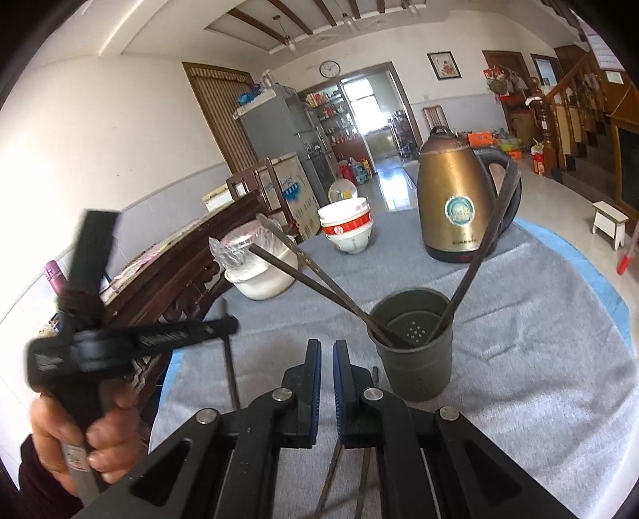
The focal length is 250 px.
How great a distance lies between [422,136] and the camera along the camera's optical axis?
11.781 ft

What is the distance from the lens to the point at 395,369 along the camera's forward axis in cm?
20.9

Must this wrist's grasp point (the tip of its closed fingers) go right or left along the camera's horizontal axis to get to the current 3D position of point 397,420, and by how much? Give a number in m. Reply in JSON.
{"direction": "right", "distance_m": 0.022}

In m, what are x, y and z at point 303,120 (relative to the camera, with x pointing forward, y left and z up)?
(2.818, 0.275, 2.189)

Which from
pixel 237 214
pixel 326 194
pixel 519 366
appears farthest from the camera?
pixel 326 194

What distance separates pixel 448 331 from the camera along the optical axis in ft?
0.615

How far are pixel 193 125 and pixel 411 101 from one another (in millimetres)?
3538

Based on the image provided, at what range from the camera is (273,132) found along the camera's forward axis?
8.363 ft

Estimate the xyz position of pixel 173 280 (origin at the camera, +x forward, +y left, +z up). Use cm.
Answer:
(56.2, 39.6, 0.4)

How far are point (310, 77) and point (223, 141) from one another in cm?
258.7

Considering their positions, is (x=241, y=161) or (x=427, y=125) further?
(x=427, y=125)

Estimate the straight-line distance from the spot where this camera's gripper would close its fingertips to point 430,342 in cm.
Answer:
10.4

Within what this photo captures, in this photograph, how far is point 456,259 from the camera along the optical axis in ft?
1.282

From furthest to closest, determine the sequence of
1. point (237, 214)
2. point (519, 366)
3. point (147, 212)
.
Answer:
point (147, 212) > point (237, 214) > point (519, 366)

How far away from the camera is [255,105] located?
2352mm

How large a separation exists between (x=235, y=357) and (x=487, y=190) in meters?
0.536

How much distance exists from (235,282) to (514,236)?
0.602m

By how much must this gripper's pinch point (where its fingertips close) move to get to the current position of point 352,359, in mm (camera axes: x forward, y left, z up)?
(194, -38, -71)

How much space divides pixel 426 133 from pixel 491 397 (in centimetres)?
460.9

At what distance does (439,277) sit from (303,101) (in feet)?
15.484

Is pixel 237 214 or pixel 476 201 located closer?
pixel 476 201

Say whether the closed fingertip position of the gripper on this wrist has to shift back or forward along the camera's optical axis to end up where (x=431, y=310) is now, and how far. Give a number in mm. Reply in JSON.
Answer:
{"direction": "forward", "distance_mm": 107}

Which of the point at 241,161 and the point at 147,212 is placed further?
the point at 241,161

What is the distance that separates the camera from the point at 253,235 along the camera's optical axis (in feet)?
1.611

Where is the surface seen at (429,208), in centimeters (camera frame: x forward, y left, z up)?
(38.8, -18.4, 12.7)

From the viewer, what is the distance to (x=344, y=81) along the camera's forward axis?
3.354 metres

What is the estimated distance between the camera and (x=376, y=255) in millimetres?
535
